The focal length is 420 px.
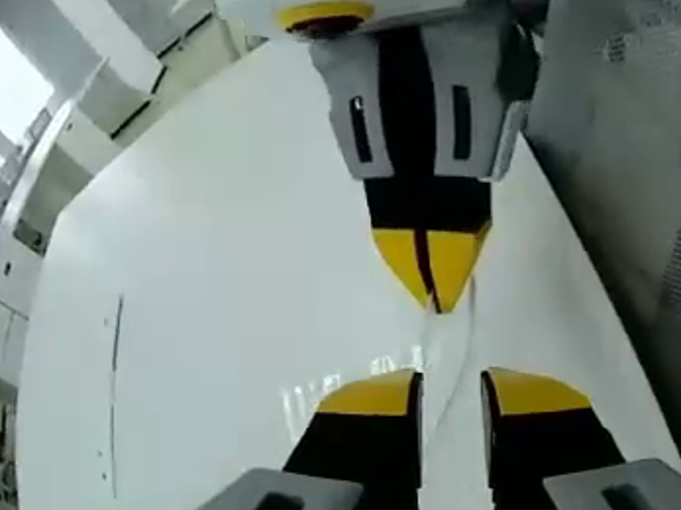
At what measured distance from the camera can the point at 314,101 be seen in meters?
0.496

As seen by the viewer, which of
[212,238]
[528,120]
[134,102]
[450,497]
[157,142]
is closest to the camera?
[450,497]

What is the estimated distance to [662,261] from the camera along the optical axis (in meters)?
0.195

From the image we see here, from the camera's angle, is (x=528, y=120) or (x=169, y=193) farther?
(x=169, y=193)

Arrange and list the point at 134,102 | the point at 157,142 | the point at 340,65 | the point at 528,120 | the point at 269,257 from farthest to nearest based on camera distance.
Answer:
the point at 134,102 > the point at 157,142 > the point at 269,257 > the point at 528,120 > the point at 340,65

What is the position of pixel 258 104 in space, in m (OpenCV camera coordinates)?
(-0.130, -0.214, 0.582)

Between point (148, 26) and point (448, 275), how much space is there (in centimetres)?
503.5

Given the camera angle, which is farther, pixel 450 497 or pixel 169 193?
pixel 169 193

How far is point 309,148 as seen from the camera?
456 mm

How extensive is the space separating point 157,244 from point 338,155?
314 mm

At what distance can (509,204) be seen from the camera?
0.286 meters

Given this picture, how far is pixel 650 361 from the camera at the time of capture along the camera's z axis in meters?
0.203

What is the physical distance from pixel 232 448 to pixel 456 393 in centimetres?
21.0

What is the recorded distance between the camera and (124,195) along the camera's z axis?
0.742 m

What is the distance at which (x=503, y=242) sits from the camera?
0.277 metres

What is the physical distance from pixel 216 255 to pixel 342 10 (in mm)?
407

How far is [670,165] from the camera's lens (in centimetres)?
17.1

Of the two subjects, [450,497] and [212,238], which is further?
[212,238]

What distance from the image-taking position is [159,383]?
1.412 feet

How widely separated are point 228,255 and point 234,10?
0.375 m

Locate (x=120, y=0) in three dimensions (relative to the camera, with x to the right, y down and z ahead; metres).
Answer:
(-2.696, -2.573, 3.572)

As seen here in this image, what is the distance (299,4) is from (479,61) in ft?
0.222

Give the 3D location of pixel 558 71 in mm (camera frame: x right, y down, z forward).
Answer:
(148, -125, 237)
